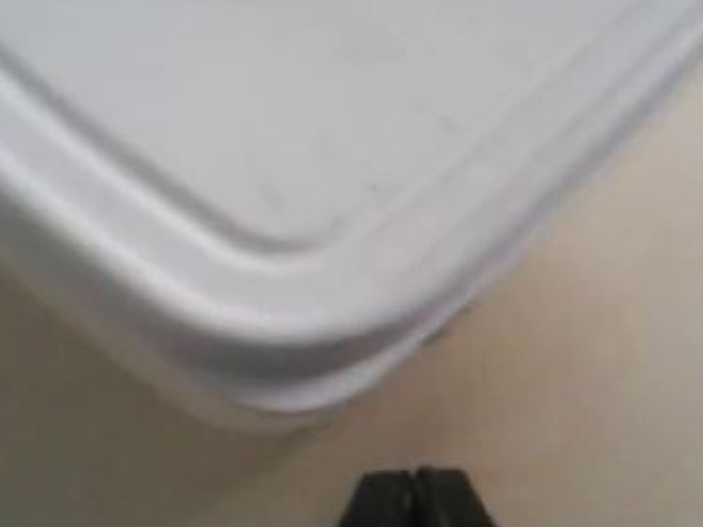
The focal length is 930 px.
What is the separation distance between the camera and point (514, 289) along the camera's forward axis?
0.183 meters

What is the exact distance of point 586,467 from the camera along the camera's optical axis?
0.559ft

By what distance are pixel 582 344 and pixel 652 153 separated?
0.160 ft

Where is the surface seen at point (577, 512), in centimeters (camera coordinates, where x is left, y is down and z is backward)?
(-4.1, 4.6, -16.7)

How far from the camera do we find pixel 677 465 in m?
0.173

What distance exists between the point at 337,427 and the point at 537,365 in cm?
4.1

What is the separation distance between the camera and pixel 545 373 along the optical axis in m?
0.177

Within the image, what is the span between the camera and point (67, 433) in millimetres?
162

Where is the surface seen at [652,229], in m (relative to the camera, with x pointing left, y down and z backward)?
(-0.063, -0.007, -0.192)

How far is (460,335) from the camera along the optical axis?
17.8 cm

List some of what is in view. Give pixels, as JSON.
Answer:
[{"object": "container", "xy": [276, 108]}]

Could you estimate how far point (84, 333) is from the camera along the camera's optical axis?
6.64 inches

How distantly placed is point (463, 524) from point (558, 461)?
0.255ft

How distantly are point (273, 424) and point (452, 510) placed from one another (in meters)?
0.070

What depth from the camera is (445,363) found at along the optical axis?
17.5 cm
